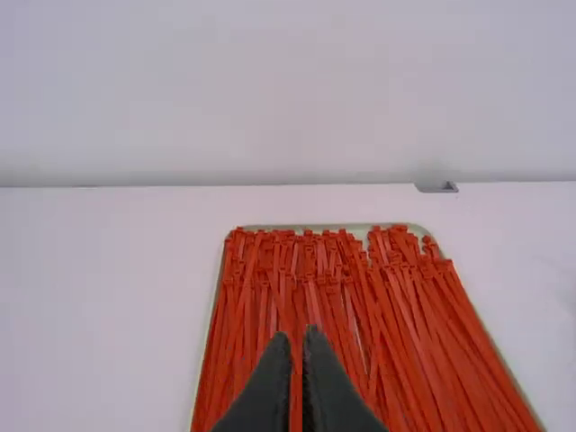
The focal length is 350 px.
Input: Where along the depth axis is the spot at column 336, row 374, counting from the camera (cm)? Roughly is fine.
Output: The depth of the spot at column 336, row 374 is 7 centimeters.
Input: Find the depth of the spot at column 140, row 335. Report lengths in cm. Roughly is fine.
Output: The photo places the spot at column 140, row 335 at a depth of 33 centimeters.
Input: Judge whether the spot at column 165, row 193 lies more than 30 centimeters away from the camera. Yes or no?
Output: yes
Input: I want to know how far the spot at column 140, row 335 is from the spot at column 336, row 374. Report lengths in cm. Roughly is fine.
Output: From the spot at column 140, row 335 to the spot at column 336, row 374 it is 31 centimeters.
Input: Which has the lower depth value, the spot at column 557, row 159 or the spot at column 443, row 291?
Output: Of the spot at column 557, row 159 and the spot at column 443, row 291, the shallower in depth is the spot at column 443, row 291.
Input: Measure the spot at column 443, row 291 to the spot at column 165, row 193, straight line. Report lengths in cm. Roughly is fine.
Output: As the crow flies, the spot at column 443, row 291 to the spot at column 165, row 193 is 41 centimeters.
